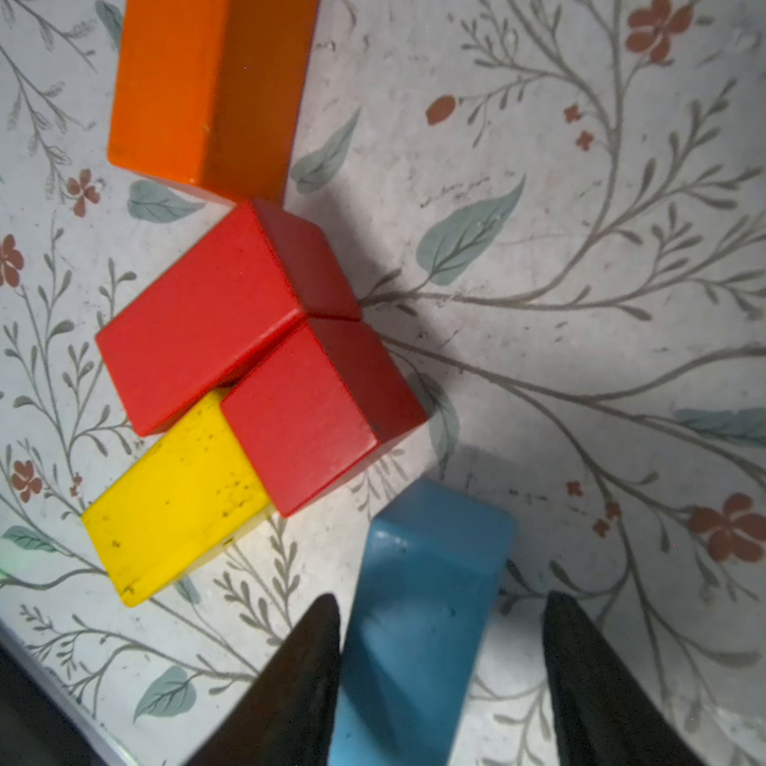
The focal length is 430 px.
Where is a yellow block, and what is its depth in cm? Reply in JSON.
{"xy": [173, 505], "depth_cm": 10.4}
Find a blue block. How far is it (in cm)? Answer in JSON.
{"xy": [419, 616], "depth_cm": 8.7}
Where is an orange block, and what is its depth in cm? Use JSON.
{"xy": [205, 87], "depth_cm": 9.4}
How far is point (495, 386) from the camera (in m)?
0.108
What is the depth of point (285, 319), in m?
0.092
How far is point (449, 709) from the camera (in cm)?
8.7
